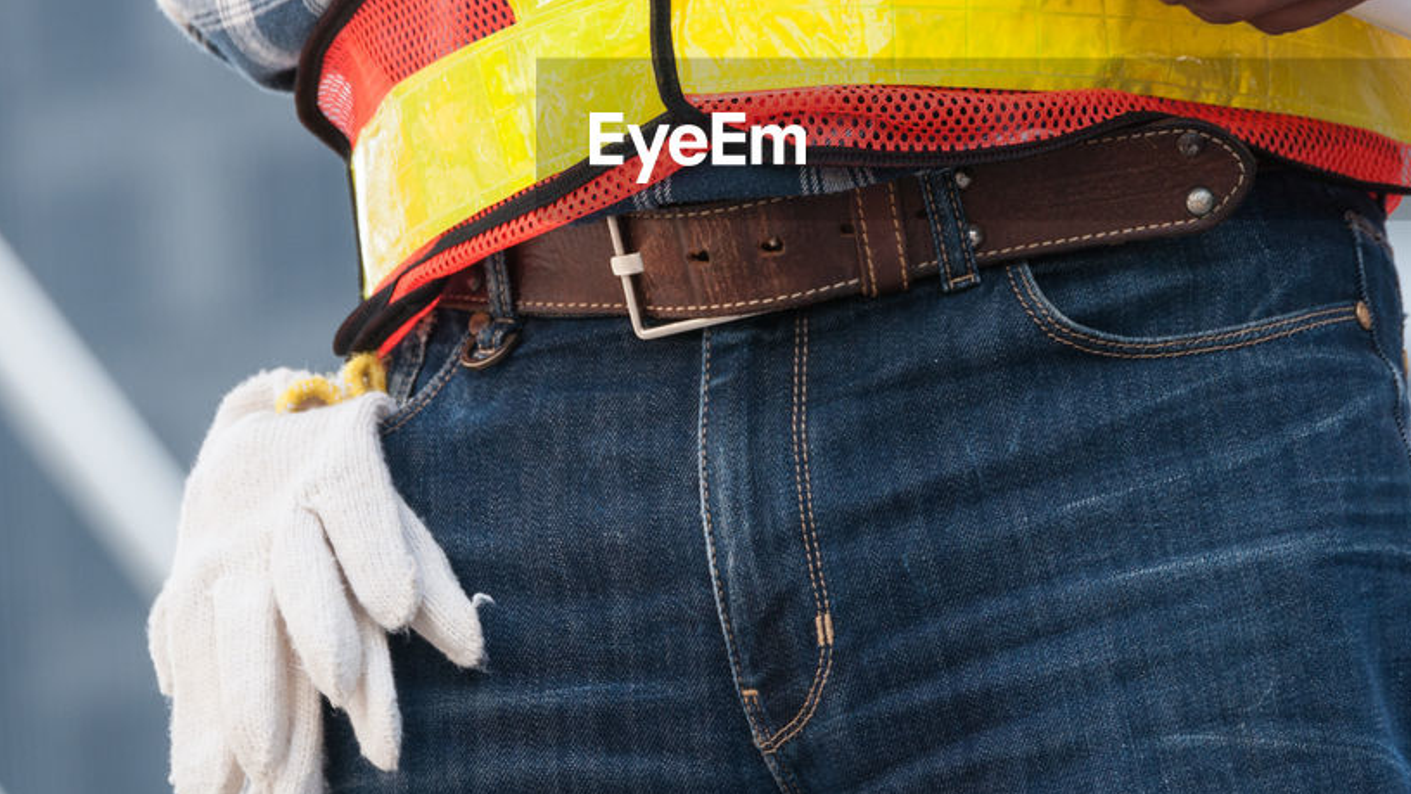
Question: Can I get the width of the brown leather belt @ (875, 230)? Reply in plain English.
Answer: Approximately 0.04 m.

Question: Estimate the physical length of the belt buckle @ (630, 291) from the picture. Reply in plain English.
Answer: I'd say 0.05 m.

